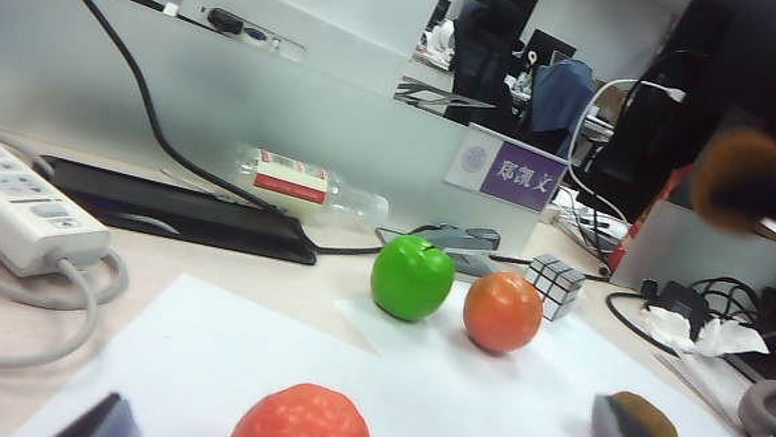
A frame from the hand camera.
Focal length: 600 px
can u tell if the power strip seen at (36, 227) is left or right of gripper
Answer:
left
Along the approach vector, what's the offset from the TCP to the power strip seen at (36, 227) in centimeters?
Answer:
roughly 26.2 centimetres
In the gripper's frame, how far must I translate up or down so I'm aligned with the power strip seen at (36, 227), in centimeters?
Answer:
down: 15.2 centimetres
